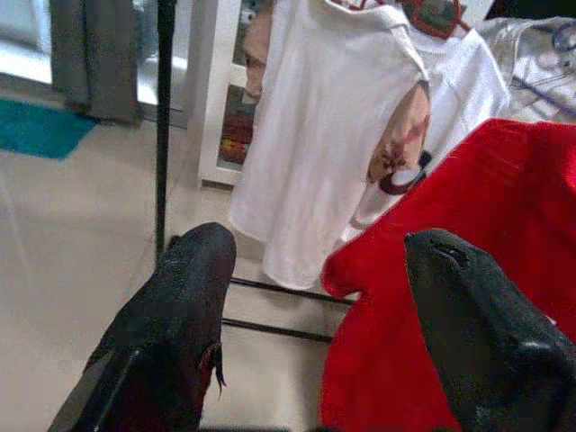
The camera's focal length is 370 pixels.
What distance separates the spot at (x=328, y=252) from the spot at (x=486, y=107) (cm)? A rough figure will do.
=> My estimate is 38 cm.
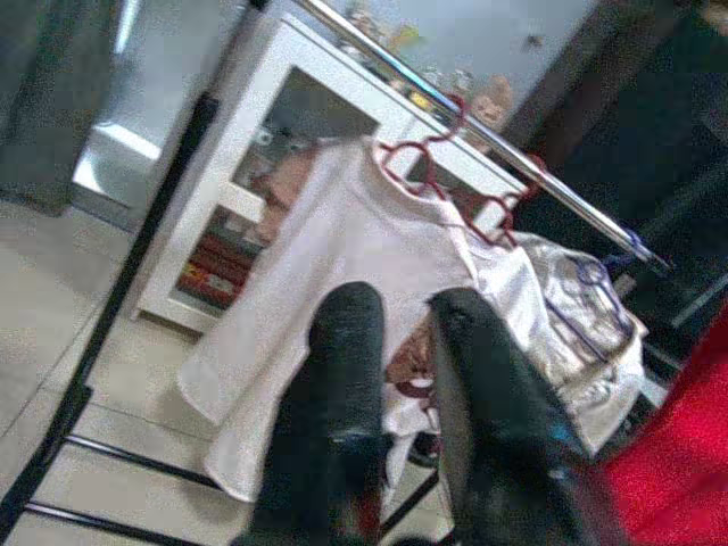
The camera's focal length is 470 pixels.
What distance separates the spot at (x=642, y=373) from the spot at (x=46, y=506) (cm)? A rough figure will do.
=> My estimate is 93 cm.
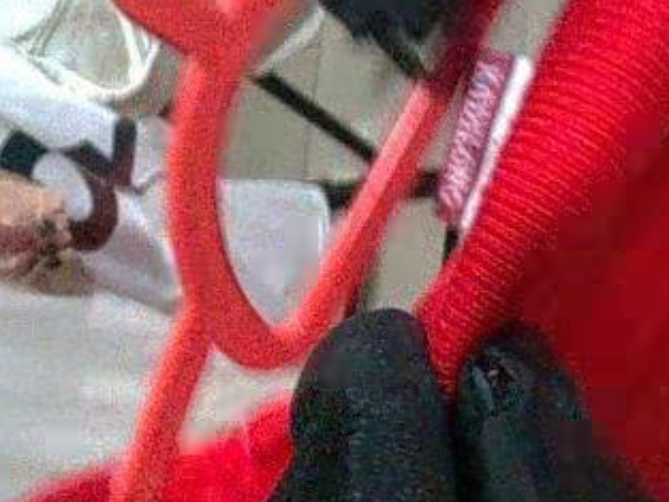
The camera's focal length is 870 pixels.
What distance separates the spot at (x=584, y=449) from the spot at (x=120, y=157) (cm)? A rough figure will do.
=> My estimate is 56 cm.
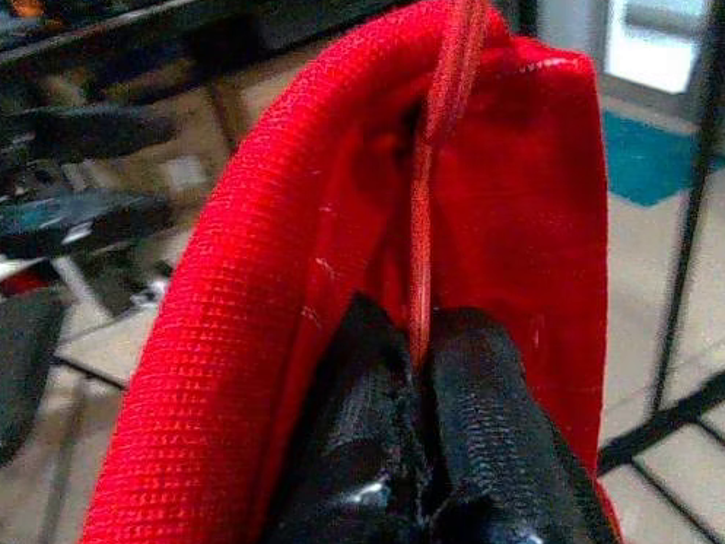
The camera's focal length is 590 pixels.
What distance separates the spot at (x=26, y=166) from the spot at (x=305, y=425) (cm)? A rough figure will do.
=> My estimate is 25 cm.
